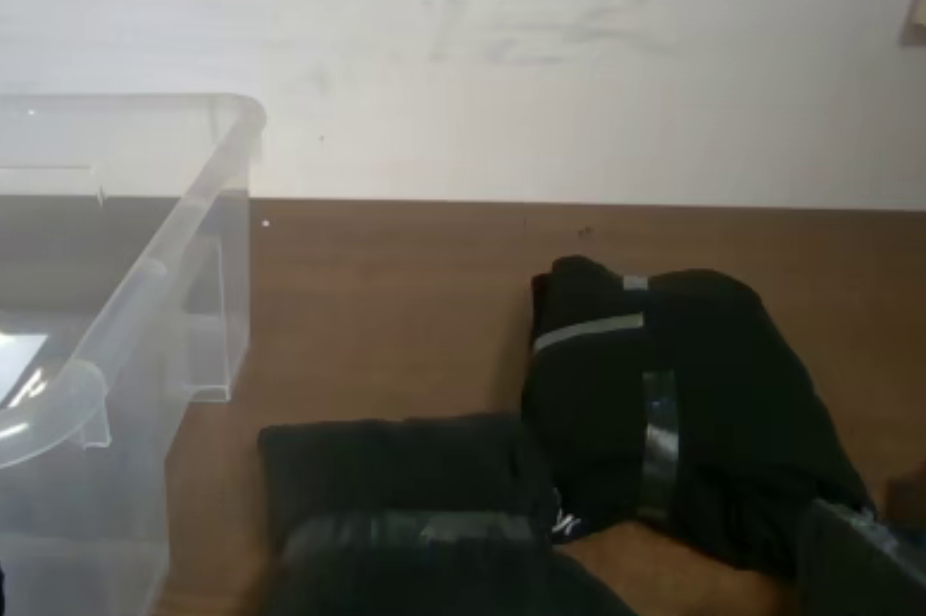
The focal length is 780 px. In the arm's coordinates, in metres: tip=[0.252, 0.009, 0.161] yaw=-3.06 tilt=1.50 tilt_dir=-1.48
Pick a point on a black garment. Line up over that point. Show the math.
Black garment: pixel (760, 462)
Going straight down, the gripper lands: below the picture
Gap right in the picture ≈ 0.147 m
Gap up in the picture ≈ 0.159 m
Picture right, in the arm's axes = (cos(yaw), sin(yaw)) = (cos(-3.06), sin(-3.06)) = (-0.997, -0.082)
Picture up, in the arm's axes = (-sin(yaw), cos(yaw)) = (0.082, -0.997)
Move = gap right × picture right + gap up × picture up = 0.147 × (-0.997, -0.082) + 0.159 × (0.082, -0.997) = (-0.134, -0.171) m
New position = tip + move = (0.252, 0.009) + (-0.134, -0.171) = (0.118, -0.162) m
Length of the move = √((-0.134)² + (-0.171)²) = 0.217 m
Lined up before moving (within 0.02 m)? 0.217 ≥ 0.02, so no
